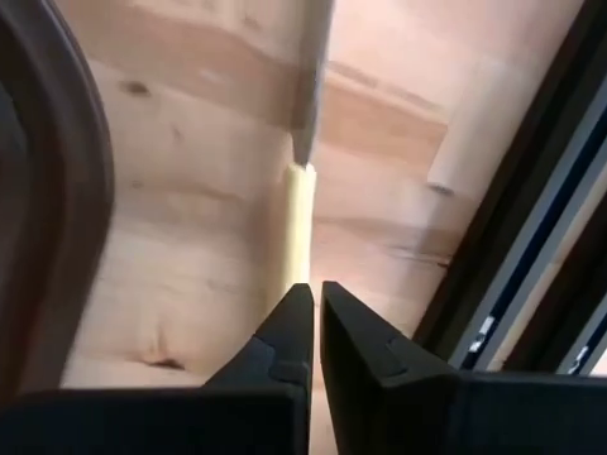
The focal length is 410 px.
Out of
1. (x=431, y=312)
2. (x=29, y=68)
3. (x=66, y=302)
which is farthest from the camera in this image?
(x=431, y=312)

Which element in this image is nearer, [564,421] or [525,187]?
[564,421]

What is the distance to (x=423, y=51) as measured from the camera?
0.422 ft

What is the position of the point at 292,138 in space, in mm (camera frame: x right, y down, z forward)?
(-4, -27, 125)

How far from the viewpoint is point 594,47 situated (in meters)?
0.135

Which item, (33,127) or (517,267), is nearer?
(33,127)

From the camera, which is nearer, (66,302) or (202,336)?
(66,302)

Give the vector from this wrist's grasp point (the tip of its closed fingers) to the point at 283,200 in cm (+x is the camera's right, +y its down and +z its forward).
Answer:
(-0.8, -2.7, 2.1)

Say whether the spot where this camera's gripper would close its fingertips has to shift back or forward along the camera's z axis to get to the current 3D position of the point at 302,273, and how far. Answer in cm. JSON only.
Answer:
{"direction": "forward", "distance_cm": 3.0}

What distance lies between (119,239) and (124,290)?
0.017m

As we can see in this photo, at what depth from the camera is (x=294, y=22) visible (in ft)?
0.370

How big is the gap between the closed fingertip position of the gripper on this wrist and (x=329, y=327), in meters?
0.026

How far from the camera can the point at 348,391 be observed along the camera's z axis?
0.073m

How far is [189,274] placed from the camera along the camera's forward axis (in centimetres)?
13.0

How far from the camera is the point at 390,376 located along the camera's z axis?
6.0cm

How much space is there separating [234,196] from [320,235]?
0.033m

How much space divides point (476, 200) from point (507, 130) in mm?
26

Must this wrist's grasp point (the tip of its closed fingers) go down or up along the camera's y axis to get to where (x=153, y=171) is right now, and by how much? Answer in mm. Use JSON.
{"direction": "up", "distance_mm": 35}

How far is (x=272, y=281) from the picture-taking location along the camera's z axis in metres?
0.140

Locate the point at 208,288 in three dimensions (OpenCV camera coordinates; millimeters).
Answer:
(-32, 20, 134)

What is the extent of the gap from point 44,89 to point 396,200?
11.0 cm

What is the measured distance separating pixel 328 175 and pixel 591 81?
0.282ft

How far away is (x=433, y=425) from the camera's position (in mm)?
43

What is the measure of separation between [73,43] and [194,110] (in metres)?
0.033

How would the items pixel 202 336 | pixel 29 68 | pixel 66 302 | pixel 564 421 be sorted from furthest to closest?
pixel 202 336 > pixel 66 302 > pixel 29 68 > pixel 564 421

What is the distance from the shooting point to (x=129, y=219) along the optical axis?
0.117 metres

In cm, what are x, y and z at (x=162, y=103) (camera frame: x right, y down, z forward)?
(-3.9, -3.4, 10.9)
